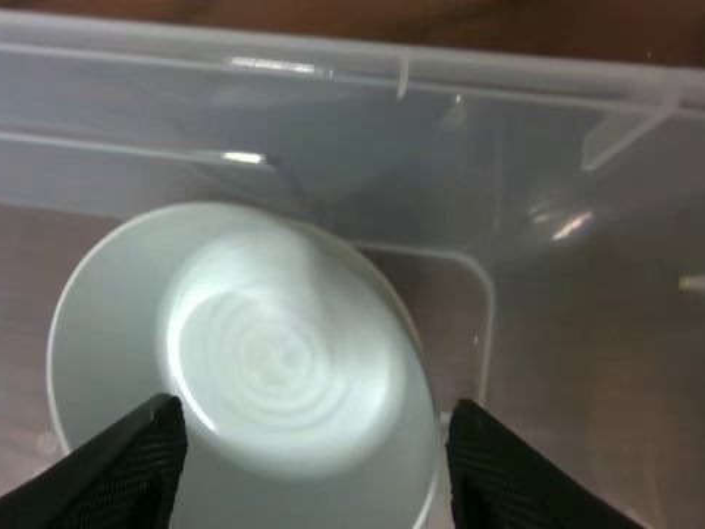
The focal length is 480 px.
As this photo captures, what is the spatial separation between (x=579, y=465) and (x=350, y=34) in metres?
0.214

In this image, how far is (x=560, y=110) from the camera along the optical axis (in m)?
0.086

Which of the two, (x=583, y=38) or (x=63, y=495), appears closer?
(x=63, y=495)

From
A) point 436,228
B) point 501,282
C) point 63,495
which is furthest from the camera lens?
point 501,282

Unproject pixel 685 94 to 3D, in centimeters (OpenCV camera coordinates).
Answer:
(5.3, -2.7, 8.1)

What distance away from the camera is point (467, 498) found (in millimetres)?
89

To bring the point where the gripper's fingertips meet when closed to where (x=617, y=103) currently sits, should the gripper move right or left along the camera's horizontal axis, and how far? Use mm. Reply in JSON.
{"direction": "right", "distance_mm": 53}

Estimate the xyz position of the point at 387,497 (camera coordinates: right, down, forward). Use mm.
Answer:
(10, 70, 145)

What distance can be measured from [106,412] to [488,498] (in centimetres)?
12.8

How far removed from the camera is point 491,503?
0.081m

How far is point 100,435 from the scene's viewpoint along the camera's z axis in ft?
0.246

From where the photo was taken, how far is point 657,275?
213 millimetres

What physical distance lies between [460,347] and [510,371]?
2.3 cm

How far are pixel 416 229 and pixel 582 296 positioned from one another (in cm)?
7.9

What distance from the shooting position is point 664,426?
20.7 cm

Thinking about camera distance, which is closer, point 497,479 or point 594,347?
point 497,479

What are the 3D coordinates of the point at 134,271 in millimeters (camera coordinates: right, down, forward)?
(-73, 2, 154)

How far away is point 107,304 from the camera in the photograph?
0.152 metres

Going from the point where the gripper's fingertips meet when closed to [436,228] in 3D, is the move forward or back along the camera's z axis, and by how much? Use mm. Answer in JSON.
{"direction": "forward", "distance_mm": 97}

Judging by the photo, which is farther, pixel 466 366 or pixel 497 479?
pixel 466 366

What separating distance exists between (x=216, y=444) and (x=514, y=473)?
0.422ft

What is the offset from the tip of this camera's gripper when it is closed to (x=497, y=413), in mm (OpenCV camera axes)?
(69, 29, 113)

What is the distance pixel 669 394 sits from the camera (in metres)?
0.209

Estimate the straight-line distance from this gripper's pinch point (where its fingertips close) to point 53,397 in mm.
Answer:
94

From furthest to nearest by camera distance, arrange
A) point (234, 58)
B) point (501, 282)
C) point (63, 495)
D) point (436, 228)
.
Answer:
point (501, 282) > point (436, 228) > point (234, 58) > point (63, 495)

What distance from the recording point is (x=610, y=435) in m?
0.207
